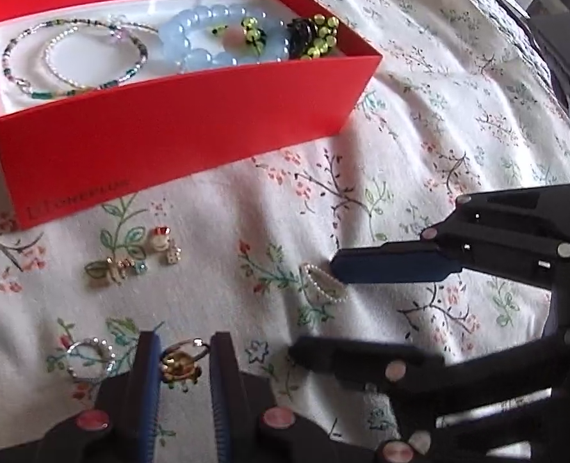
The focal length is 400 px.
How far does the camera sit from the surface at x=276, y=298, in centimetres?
Its depth is about 15.7 cm.
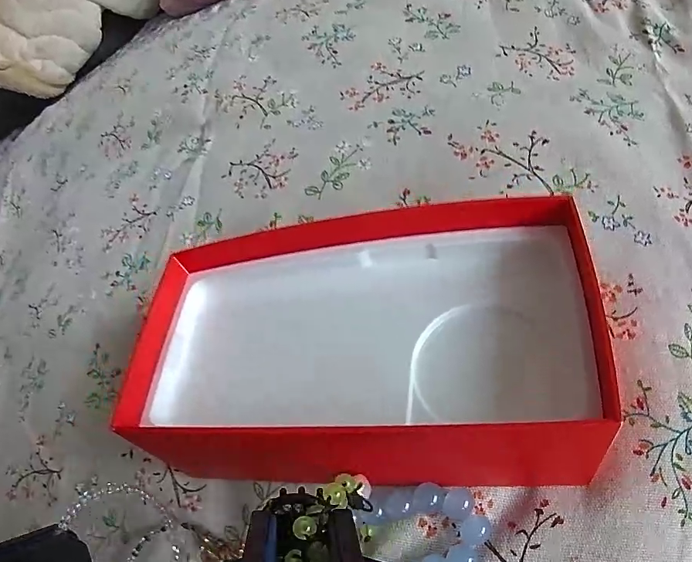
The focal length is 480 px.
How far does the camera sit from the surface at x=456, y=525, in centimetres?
Its depth is about 15.6 cm.
